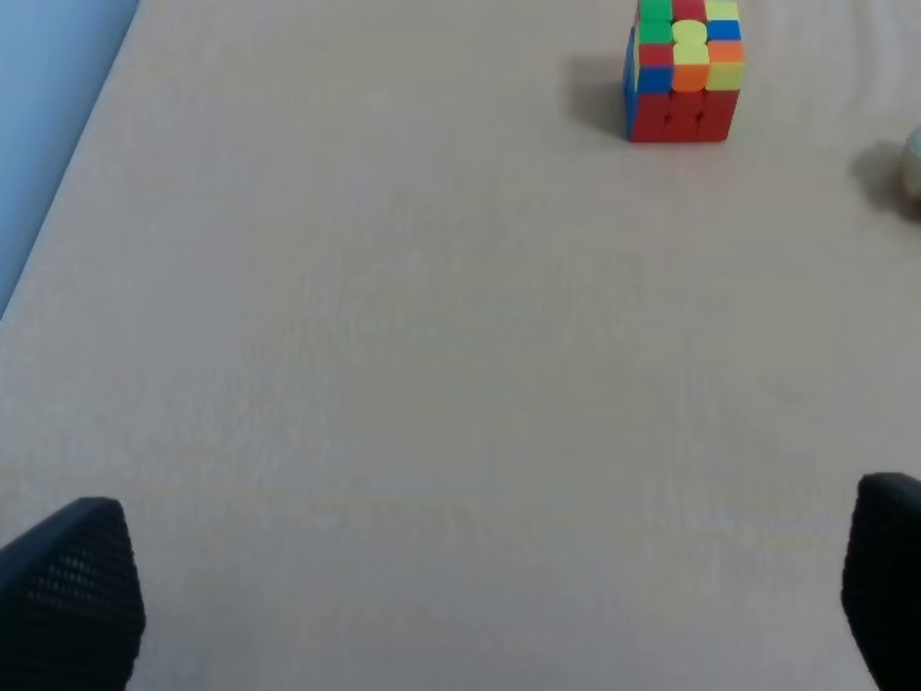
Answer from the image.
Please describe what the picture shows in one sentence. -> The picture shows a multicoloured puzzle cube on a pale surface, with a partly visible object at the right edge, a blue area at the upper left and dark gripper fingers at the lower corners.
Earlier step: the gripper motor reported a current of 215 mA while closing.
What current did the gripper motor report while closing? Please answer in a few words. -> 215 mA
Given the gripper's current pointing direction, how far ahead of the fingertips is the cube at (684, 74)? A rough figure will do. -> Around 38 cm to go.
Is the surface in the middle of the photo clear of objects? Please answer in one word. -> Yes
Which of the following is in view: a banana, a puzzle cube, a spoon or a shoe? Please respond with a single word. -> Cube
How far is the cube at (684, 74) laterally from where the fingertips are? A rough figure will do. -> About 12 cm right.
